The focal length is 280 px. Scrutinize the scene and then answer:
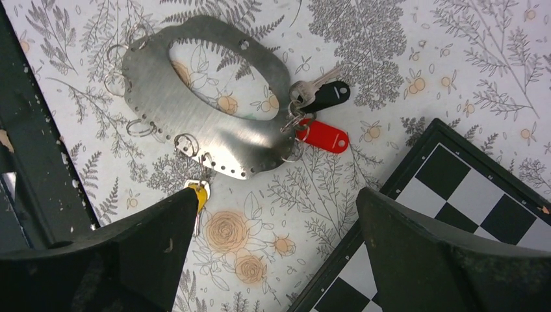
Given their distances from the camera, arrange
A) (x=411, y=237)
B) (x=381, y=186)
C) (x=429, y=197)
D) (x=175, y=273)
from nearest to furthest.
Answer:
(x=411, y=237), (x=175, y=273), (x=429, y=197), (x=381, y=186)

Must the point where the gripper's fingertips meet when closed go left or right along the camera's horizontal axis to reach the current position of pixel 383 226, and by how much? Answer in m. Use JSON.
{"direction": "right", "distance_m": 0.044}

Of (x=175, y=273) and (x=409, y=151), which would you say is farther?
(x=409, y=151)

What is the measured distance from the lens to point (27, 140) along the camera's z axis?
0.26 meters

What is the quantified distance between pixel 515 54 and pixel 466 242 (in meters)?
0.27

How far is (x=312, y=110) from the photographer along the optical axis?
0.25 meters

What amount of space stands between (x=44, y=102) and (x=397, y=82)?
32.7cm

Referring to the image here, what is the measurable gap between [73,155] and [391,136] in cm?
29.5

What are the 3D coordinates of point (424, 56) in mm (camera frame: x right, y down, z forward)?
(134, -93, 254)

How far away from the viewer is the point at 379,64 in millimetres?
255

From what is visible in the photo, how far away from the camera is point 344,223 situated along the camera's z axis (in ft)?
0.85

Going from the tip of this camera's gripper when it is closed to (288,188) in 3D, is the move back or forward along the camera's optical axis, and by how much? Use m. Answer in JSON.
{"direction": "forward", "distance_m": 0.110}

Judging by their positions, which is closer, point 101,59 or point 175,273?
point 175,273

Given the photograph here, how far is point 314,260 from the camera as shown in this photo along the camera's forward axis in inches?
10.31

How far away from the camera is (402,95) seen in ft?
0.84

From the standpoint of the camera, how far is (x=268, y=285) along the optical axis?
0.26 m

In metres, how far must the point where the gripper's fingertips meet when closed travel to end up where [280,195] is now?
0.11

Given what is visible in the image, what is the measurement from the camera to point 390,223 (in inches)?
4.19

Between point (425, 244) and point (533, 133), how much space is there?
26.4cm

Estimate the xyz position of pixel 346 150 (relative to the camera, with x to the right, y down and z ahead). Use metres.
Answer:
(0.063, -0.008, 0.258)

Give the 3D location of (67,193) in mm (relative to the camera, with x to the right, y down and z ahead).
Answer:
(-197, 32, 260)

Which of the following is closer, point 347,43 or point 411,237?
point 411,237

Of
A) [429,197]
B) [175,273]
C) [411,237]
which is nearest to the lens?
[411,237]

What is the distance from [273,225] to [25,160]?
24.0 centimetres

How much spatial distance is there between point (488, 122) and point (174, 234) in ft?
0.93

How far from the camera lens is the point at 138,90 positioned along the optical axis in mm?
257

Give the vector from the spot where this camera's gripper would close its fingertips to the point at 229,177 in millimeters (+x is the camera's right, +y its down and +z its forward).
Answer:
(-45, -2, 111)
